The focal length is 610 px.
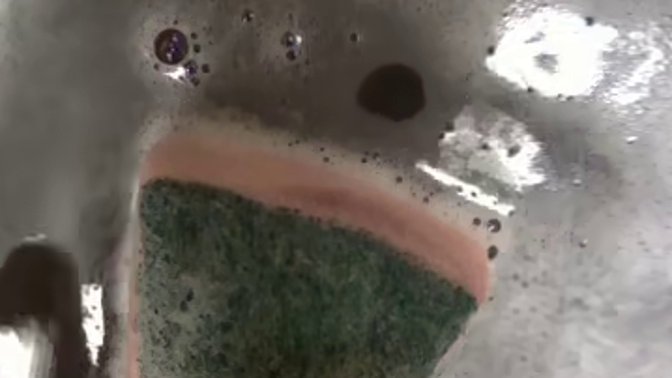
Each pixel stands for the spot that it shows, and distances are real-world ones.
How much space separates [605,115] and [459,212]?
0.027 metres

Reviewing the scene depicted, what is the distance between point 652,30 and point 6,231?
0.364 ft

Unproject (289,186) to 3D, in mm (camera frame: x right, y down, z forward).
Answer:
(-8, 0, 98)

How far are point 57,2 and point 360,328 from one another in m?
0.072

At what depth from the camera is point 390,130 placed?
0.335 ft

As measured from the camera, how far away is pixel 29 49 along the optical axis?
0.316 feet

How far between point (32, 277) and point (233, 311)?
0.039 meters

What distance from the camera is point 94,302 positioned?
0.103 meters

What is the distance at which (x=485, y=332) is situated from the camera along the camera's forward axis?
0.110 m

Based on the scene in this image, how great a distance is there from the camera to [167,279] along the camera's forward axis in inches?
3.86

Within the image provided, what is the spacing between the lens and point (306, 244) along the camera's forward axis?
9.6 centimetres

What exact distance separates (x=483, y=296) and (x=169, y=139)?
60mm

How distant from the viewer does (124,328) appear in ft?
0.336

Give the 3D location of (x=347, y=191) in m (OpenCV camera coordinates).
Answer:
(0.001, 0.001, 0.099)

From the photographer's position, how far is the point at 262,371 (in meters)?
0.094

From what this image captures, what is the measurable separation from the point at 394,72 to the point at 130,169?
4.6 cm

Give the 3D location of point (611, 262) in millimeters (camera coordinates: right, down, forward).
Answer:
(46, 13, 109)

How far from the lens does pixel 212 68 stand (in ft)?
0.323
